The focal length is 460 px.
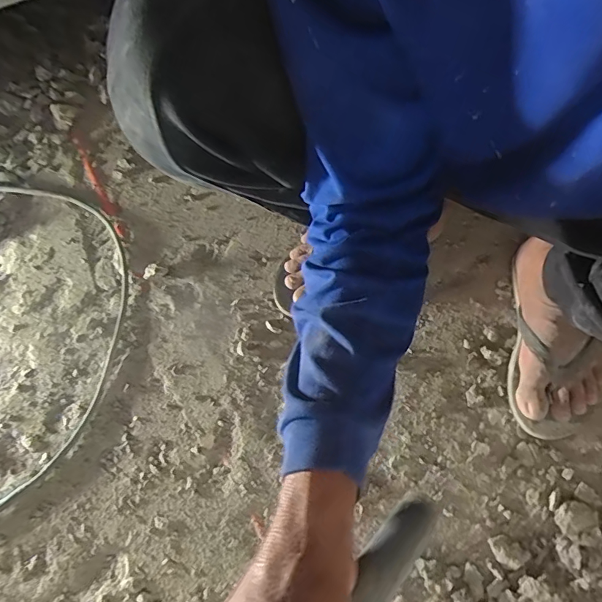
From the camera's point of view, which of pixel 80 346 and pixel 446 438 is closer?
pixel 446 438

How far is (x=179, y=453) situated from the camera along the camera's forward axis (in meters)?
0.550

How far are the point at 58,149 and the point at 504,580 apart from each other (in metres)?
0.891

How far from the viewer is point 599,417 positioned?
0.535 meters

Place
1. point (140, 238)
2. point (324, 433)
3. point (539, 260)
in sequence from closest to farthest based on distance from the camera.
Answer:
point (324, 433), point (539, 260), point (140, 238)

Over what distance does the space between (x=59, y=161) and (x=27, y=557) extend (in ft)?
1.945

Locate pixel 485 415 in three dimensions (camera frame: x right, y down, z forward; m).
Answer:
(0.223, 0.139, 0.547)

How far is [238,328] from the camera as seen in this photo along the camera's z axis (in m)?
0.613

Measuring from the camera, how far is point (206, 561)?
0.495 meters

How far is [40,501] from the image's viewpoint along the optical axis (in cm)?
53.4

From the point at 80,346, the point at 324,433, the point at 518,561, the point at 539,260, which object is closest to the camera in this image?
the point at 324,433

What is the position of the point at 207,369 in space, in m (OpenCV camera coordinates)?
(-0.121, 0.089, 0.591)

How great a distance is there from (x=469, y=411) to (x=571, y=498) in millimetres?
138

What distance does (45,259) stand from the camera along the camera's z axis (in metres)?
0.685

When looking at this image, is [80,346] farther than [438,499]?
Yes

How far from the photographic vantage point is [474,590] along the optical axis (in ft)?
1.535

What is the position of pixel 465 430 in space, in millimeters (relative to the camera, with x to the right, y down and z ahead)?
(198, 155, 543)

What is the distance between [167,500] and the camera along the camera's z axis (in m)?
0.527

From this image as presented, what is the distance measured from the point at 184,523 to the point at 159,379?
177 mm

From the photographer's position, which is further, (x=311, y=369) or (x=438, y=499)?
(x=438, y=499)

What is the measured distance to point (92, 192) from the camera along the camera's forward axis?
2.459ft

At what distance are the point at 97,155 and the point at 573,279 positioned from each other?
726 millimetres

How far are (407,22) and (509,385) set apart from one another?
17.91 inches
